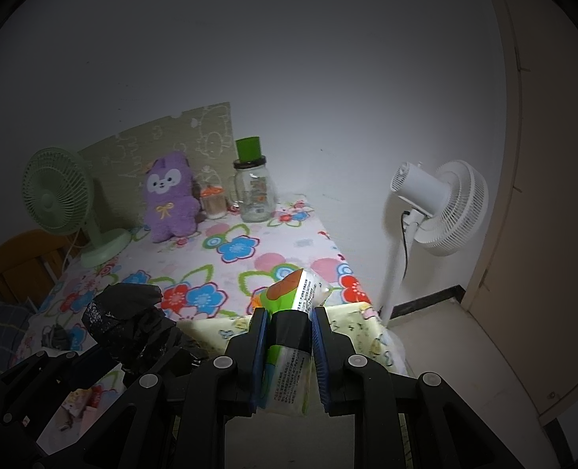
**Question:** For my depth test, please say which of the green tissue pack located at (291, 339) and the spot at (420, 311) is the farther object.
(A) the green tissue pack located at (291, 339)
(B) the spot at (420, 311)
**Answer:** (B)

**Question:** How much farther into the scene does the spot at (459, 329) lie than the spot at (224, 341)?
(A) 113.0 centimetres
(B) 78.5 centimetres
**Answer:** (B)

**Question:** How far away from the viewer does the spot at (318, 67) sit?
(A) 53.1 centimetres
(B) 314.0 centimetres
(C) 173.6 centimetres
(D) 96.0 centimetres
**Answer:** (A)

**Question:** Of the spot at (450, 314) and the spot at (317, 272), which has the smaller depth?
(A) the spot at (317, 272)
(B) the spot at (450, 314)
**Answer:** (A)

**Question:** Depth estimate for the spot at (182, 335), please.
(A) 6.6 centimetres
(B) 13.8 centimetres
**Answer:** (B)

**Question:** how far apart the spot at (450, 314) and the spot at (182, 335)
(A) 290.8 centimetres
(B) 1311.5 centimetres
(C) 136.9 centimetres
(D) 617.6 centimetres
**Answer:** (C)

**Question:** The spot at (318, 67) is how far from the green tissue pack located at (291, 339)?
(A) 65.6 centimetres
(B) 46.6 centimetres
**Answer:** (A)

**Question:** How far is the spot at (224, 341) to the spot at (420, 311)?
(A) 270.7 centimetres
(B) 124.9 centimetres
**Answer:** (B)

